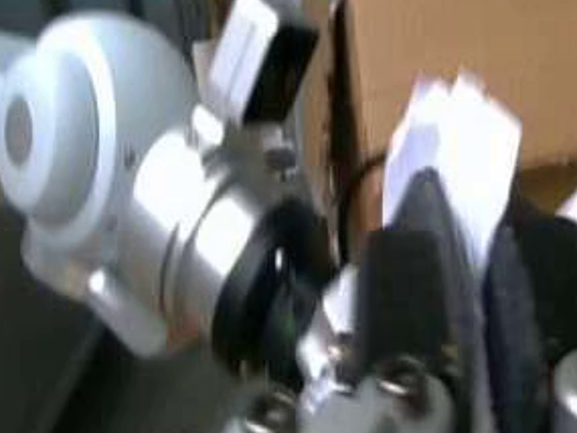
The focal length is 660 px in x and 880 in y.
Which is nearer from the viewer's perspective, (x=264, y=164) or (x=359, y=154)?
(x=264, y=164)

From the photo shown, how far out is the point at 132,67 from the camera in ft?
1.080

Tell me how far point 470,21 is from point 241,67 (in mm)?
395

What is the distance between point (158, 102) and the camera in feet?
1.080

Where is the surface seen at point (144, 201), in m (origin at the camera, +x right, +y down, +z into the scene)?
(-0.064, -0.005, 0.313)

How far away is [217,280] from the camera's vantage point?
297mm

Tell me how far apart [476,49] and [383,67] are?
3.62 inches

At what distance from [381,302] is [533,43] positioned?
0.571 metres

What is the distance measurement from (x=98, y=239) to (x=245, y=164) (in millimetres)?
77

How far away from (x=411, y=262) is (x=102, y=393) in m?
1.062

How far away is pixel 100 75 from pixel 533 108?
42.6 cm

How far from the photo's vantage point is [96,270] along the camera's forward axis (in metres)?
0.341

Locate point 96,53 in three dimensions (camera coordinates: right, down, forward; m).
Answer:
(-0.090, -0.058, 0.328)

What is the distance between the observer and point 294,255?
29.2 centimetres

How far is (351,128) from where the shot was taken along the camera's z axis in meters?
0.659

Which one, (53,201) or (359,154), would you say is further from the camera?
(359,154)

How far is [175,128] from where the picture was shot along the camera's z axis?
324 mm

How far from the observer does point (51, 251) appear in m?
0.344

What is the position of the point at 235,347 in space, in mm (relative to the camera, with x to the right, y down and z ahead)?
(-22, 43, 300)

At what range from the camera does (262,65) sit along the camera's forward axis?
0.295m
